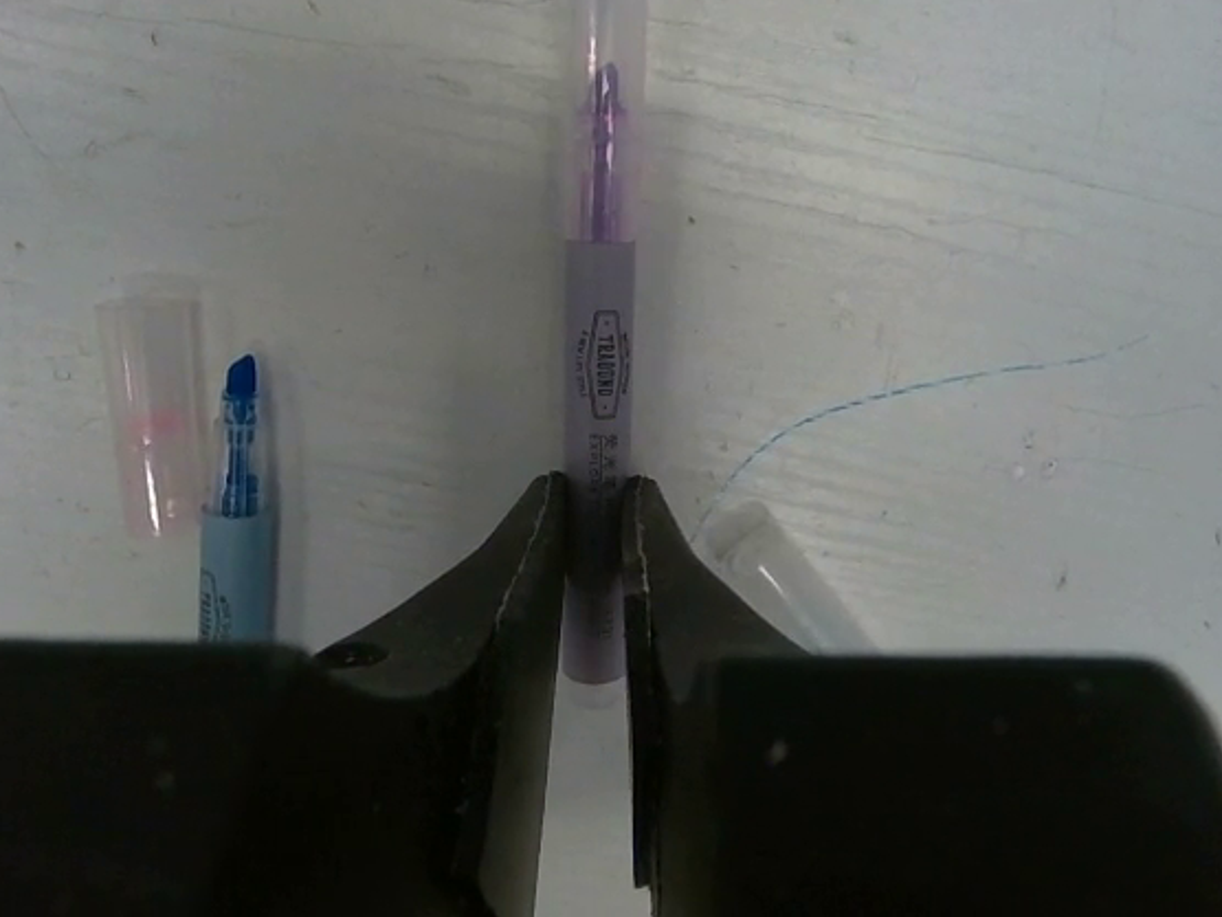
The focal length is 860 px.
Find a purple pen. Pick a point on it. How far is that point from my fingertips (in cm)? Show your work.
Where the fingertips would meet: pixel (597, 500), depth ~ 14.9 cm
Purple pen: pixel (612, 1), depth ~ 13.5 cm
Forward = object depth - fingertip depth = 13.5 - 14.9 = -1.4 cm
Right of the fingertips ~ 0.3 cm
Down from the fingertips ~ -8.0 cm
Straight-line distance = sqrt(forward**2 + right**2 + down**2) = sqrt((-1.4)**2 + 0.3**2 + (-8.0)**2) = 8.1 cm
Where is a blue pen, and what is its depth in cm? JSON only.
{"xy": [240, 522], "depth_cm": 14.3}
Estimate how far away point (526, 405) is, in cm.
14.9
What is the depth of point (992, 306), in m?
0.149
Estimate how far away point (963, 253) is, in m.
0.147
